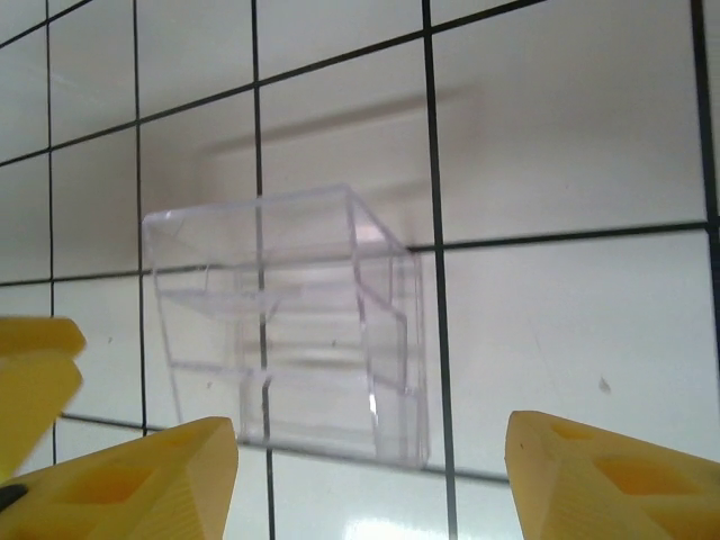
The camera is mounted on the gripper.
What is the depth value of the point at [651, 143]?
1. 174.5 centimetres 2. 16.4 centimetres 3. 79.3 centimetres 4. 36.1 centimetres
2

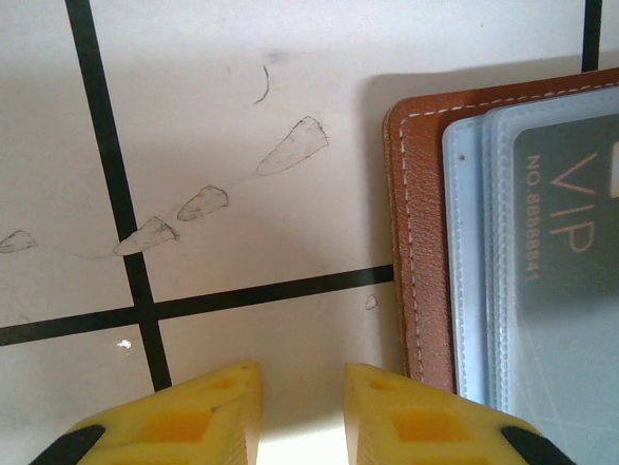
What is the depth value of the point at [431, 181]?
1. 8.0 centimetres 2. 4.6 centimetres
1

